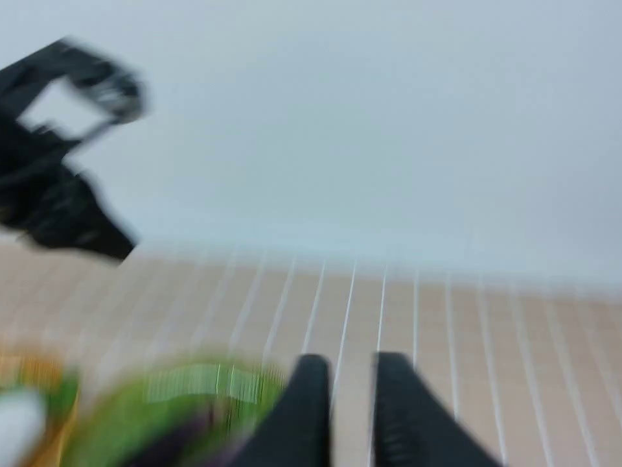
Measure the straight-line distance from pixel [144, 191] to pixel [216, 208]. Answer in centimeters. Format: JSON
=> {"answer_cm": 10.3}
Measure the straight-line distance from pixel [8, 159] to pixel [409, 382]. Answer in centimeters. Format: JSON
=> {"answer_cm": 33.3}
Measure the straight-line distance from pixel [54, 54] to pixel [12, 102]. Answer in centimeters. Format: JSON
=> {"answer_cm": 4.5}
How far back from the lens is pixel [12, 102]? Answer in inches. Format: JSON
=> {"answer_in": 14.6}
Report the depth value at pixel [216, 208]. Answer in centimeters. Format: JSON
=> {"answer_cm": 83.6}
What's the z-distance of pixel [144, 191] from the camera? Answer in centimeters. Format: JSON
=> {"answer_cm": 83.9}
